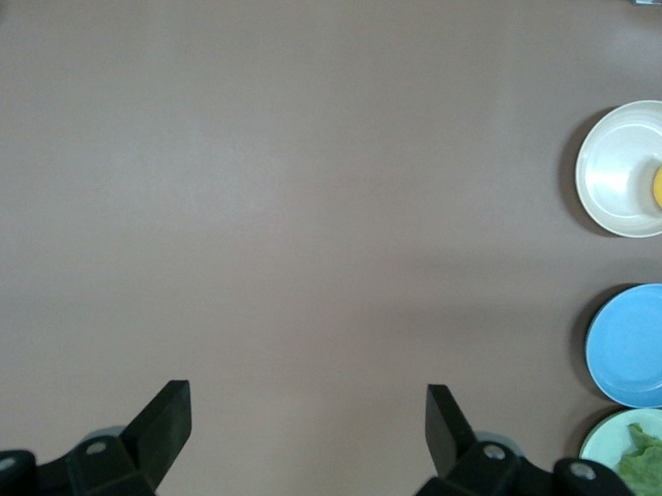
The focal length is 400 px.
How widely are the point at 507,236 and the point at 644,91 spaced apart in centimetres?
29.1

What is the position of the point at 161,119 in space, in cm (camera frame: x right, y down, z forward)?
(-25.5, -19.7, 59.0)

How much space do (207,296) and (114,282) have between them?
14.6cm

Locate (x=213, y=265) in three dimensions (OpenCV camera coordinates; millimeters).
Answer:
(-185, 19, 615)

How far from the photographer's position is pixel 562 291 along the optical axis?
2.049ft

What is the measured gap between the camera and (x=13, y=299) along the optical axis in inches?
24.39

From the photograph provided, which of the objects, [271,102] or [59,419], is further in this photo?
[59,419]

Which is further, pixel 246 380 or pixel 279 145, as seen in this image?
pixel 246 380

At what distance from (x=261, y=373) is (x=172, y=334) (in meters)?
0.153

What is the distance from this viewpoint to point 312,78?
1.923 feet

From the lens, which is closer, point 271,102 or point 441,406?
point 441,406

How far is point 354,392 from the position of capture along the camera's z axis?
640 millimetres

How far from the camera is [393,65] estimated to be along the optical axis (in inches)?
23.04

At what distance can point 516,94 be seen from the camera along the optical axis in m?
0.592

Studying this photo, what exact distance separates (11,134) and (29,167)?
0.053 m

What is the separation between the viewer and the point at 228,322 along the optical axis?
62.6 cm

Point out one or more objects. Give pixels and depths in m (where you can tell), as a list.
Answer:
- lettuce [642,455]: 0.641 m
- lemon [656,186]

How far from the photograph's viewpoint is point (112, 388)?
636 mm
